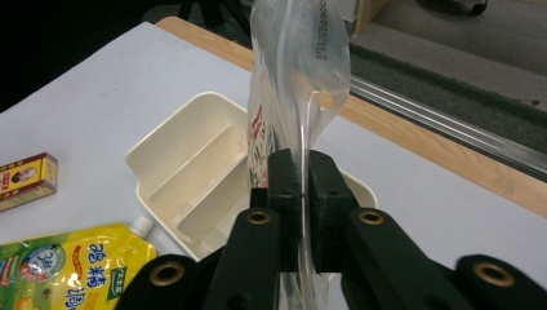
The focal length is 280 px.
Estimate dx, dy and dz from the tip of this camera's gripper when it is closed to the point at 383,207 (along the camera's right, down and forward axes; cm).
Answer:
(12.0, 5.5, 21.2)

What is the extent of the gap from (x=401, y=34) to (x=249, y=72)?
4.105ft

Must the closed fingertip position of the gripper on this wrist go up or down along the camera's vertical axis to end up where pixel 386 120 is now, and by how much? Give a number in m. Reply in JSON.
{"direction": "up", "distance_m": 0.056}

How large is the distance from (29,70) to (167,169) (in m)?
1.31

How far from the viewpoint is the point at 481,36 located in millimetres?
1323

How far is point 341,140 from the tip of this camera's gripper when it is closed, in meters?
0.28

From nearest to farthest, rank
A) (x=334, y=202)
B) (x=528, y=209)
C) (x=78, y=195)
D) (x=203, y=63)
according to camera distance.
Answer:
1. (x=334, y=202)
2. (x=528, y=209)
3. (x=78, y=195)
4. (x=203, y=63)

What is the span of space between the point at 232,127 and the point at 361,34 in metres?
1.34

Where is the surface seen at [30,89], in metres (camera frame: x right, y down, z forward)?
(-1.080, -0.289, 1.240)

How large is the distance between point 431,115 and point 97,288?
1.19 metres

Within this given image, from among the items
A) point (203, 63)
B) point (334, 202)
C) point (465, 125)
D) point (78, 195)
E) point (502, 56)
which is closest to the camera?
point (334, 202)

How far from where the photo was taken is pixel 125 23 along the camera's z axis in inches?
57.53

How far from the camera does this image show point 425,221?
31.1 cm

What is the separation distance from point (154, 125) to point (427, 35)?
1445mm

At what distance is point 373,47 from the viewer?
1.37 m

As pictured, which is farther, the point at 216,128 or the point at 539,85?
the point at 539,85

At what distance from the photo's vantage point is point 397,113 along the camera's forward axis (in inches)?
44.76

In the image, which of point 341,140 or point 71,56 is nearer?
point 341,140

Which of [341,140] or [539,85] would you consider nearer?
[341,140]

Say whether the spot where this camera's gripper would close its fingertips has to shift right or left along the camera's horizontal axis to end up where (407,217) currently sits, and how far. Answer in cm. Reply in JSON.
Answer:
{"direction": "right", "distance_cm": 14.3}

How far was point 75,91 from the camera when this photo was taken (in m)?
0.49

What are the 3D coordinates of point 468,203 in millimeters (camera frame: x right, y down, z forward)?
(223, 56, 316)

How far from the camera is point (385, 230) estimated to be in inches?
2.54

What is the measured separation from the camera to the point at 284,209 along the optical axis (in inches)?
3.07

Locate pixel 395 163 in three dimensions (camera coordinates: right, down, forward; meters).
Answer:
(0.155, 0.011, 0.353)

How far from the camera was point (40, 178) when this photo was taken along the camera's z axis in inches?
14.45

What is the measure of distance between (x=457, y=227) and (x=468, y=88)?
3.708 ft
